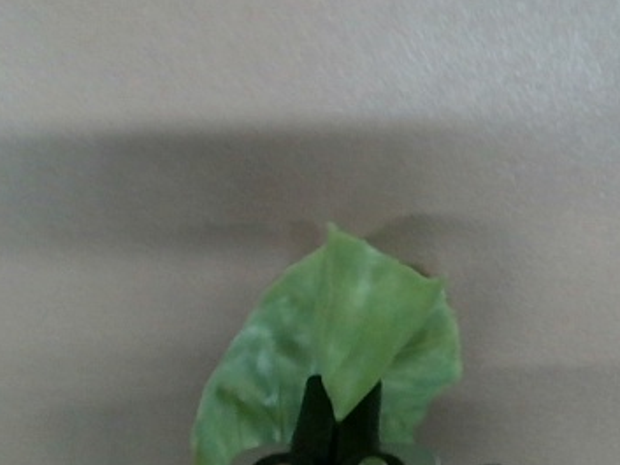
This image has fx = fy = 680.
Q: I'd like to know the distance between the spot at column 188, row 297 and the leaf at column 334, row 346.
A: My estimate is 4.3 centimetres.
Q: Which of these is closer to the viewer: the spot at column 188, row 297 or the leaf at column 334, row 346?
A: The leaf at column 334, row 346 is in front.
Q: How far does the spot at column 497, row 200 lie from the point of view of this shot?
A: I'd estimate 16.1 centimetres.
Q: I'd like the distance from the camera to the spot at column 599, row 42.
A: Looks like 15.1 centimetres.
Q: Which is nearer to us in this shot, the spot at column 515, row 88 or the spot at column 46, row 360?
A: The spot at column 515, row 88, I think.
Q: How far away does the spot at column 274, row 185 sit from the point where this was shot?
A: Somewhere near 16.6 centimetres.
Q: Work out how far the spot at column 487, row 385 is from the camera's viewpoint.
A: It's about 17.0 centimetres away.
